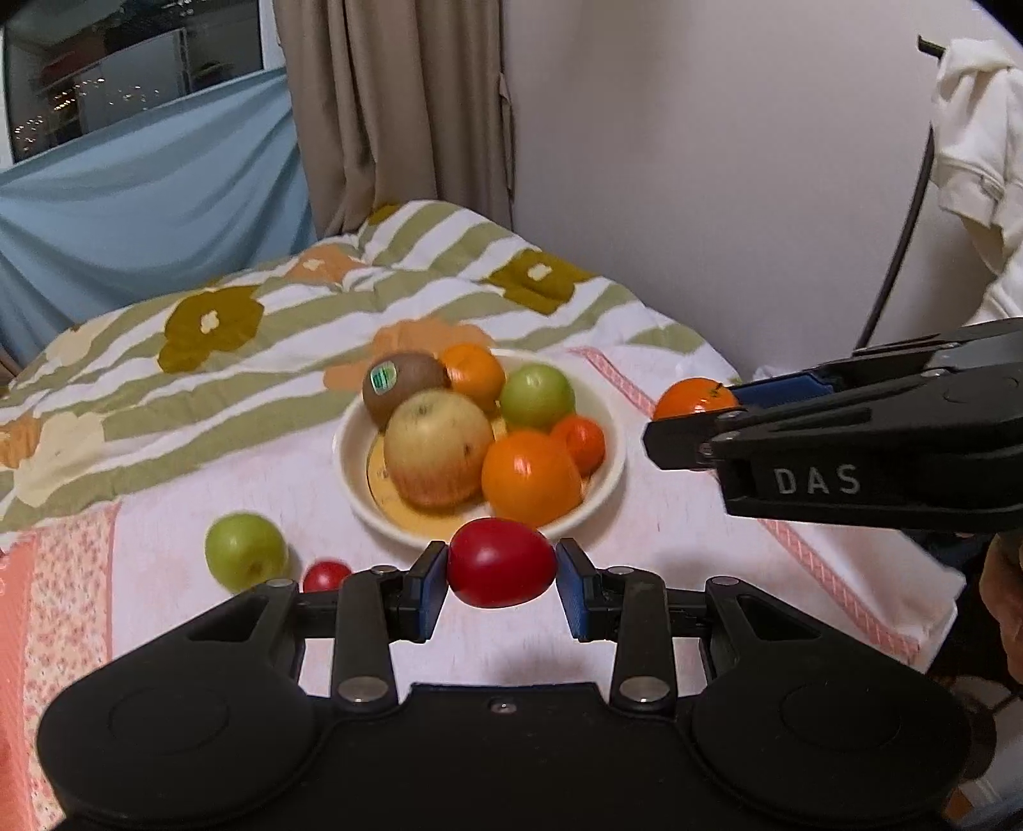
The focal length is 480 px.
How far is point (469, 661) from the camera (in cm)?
23.9
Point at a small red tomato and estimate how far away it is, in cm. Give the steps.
Position in the image: (502, 564)
Edges: (501, 519), (501, 606)
Apparent size = 606 - 519 = 87 px
Real size: about 2.7 cm
Distance from the camera = focal length * real size / apparent size = 480 * 2.7 / 87 = 14.9 cm
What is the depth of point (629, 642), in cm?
7.6
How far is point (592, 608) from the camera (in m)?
0.104
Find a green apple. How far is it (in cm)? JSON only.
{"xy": [247, 552], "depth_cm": 24.1}
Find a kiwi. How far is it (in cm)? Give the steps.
Position in the image: (396, 376)
Edges: (365, 405), (434, 358)
Apparent size = sqrt((434 - 365)^2 + (405 - 358)^2) = 83 px
Real size: about 6.0 cm
Distance from the camera = focal length * real size / apparent size = 480 * 6.0 / 83 = 34.7 cm
